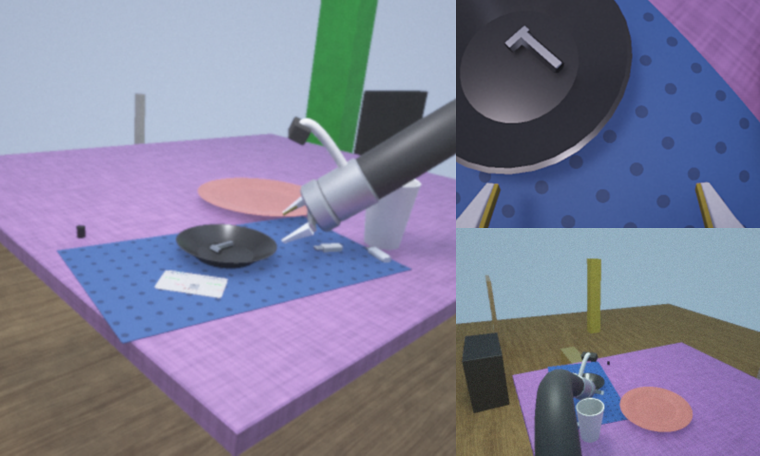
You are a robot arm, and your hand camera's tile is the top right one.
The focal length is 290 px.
The fingertips would come level with the hex key at (535, 49) after a forward move of 3.2 inches.
To line the gripper up with the hex key at (535, 49), it needs to move 1.6 inches left.
For the TCP to aim directly at the plate at (515, 89), the required in-plane correction is 2.1 inches left and 0.6 inches up.
The forward distance from the fingertips along the tool axis to the plate at (515, 89) is 2.6 inches.
